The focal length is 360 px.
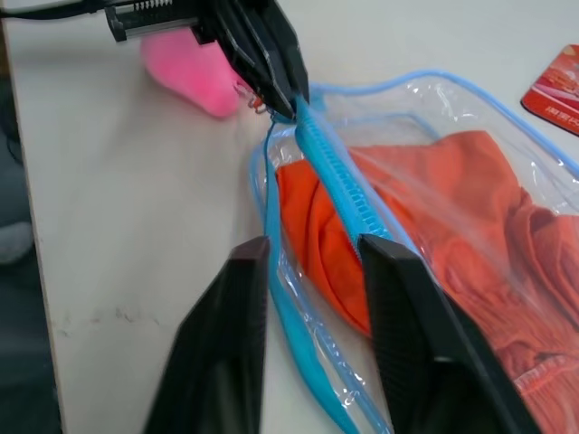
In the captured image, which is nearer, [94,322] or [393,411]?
[393,411]

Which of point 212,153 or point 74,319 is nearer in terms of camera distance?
point 74,319

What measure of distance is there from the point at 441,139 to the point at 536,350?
0.16 meters

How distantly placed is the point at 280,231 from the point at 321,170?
0.262 ft

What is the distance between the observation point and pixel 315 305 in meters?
0.20

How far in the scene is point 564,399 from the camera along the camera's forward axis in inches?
6.81

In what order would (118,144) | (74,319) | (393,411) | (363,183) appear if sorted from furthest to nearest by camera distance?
(118,144) → (74,319) → (363,183) → (393,411)

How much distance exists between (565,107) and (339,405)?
386 millimetres

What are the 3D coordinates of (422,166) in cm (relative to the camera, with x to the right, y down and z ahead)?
(10.0, -3.6, 26.0)

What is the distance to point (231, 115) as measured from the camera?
29.2cm

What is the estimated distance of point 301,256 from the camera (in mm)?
204

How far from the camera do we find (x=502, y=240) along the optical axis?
8.93 inches

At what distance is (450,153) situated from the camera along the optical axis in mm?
266

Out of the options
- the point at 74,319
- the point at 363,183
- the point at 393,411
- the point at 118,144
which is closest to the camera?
the point at 393,411

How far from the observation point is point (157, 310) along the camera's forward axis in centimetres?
19.4

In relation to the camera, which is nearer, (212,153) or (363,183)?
(363,183)

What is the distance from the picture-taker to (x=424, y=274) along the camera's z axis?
0.235ft

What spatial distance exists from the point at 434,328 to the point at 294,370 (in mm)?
135

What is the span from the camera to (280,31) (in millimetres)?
166

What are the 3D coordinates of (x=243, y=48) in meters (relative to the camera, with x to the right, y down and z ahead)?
(-0.019, -0.076, 0.160)

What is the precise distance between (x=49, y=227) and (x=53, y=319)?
0.06 metres

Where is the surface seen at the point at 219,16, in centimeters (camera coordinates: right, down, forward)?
(-3.0, -9.0, 16.0)
